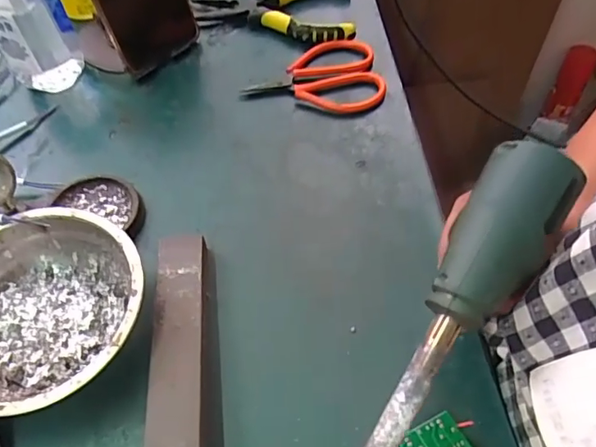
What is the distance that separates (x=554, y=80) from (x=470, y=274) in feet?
3.090

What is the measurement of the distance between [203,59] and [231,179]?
144mm

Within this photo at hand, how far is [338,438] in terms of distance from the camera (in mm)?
273

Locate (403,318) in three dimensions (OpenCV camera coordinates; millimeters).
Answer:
(66, 61, 309)

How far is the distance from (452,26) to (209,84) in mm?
539

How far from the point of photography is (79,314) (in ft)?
1.007

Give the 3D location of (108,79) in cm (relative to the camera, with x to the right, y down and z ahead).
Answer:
(-16.4, -12.1, 44.9)

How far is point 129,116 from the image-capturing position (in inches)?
16.58

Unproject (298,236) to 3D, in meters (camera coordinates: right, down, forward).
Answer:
(0.000, 0.011, 0.343)

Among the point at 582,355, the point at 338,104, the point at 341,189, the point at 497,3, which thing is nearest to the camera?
the point at 582,355

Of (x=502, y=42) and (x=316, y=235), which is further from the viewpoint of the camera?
(x=502, y=42)

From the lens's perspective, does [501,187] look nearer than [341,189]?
Yes

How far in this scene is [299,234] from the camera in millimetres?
344

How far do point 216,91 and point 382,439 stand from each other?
317 millimetres

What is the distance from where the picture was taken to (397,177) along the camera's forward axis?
37.5 centimetres

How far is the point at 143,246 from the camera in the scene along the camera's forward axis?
347mm

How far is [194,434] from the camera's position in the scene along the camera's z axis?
256mm

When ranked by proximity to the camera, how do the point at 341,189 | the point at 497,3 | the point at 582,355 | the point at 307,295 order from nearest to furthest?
the point at 582,355 → the point at 307,295 → the point at 341,189 → the point at 497,3

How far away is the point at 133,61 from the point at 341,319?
0.932 ft

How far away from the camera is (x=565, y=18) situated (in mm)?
916

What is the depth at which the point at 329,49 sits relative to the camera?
0.445m

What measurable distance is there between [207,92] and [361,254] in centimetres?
20.0
